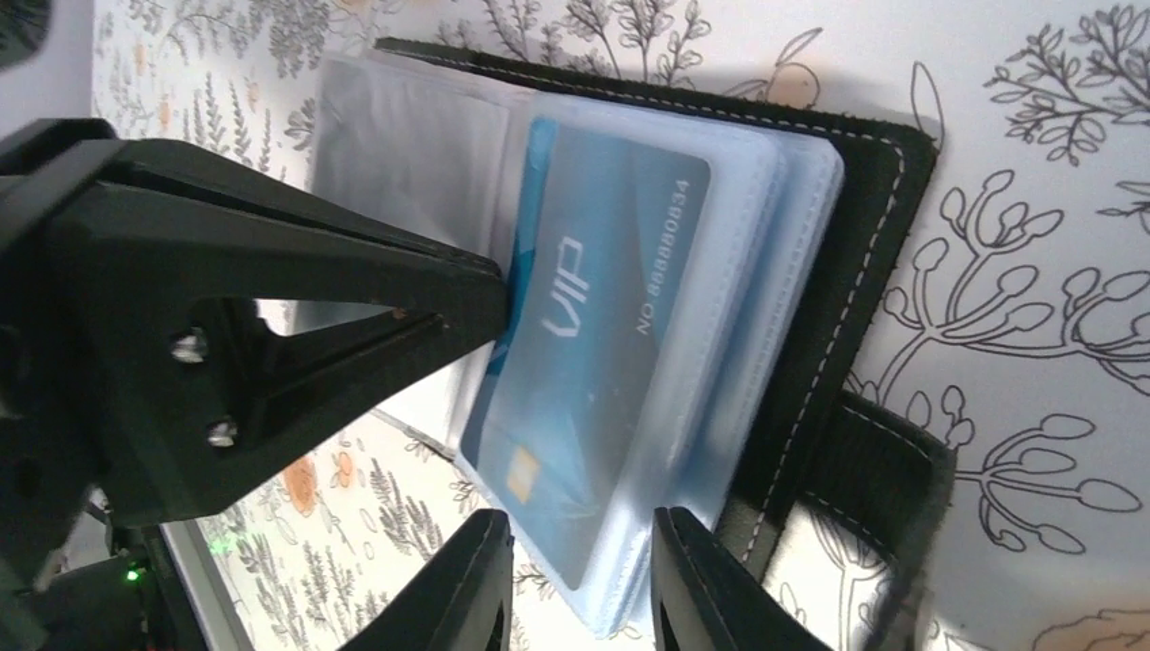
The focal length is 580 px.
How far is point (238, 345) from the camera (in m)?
0.127
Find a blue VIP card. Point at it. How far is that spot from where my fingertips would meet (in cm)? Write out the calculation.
Where the fingertips would meet: pixel (589, 538), depth ≈ 9.5 cm
Blue VIP card: pixel (612, 195), depth ≈ 10.7 cm
Forward = object depth − fingertip depth = 10.7 − 9.5 = 1.2 cm
Right of the fingertips ≈ 0.4 cm
Down from the fingertips ≈ -5.9 cm
Straight-line distance = √(forward² + right² + down²) = √(1.2² + 0.4² + (-5.9)²) = 6.0 cm
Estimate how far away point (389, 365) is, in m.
0.130
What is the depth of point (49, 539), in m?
0.098
